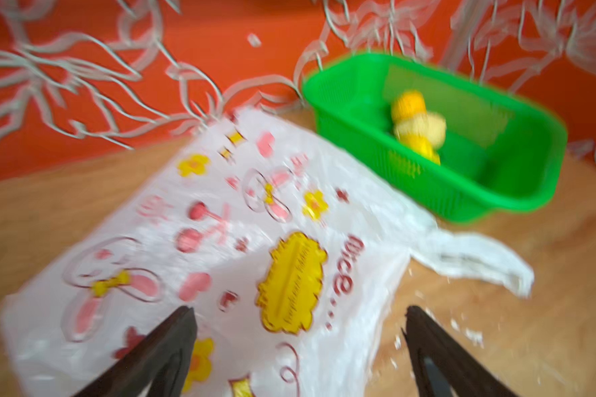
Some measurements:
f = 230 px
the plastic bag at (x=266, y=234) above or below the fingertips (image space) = above
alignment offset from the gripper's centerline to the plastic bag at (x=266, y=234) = left by 0.039 metres / down by 0.075 metres
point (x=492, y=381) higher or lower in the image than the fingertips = lower
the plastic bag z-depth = 0.263 metres
